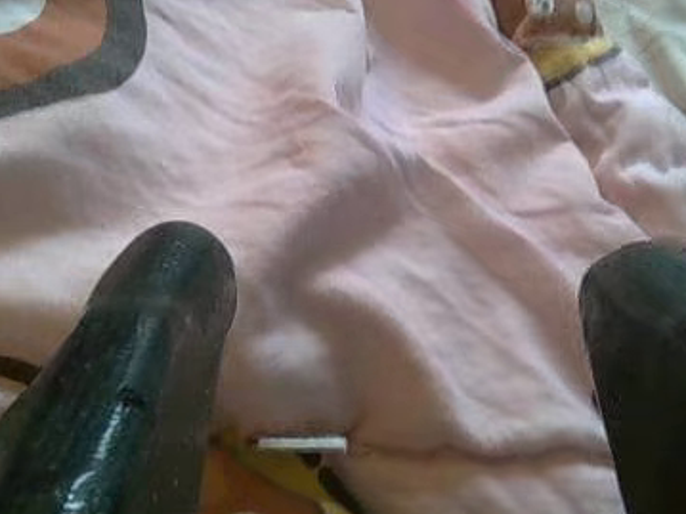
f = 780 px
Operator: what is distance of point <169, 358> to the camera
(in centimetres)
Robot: Its depth is about 7.3 centimetres.
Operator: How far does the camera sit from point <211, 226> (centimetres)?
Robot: Estimated at 15.7 centimetres.
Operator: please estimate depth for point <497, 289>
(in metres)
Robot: I'd estimate 0.188 metres.
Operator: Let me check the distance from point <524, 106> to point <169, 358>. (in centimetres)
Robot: Roughly 19.1 centimetres in a straight line.
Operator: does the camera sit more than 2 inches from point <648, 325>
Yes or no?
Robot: yes
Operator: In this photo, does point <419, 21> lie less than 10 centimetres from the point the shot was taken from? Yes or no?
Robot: no
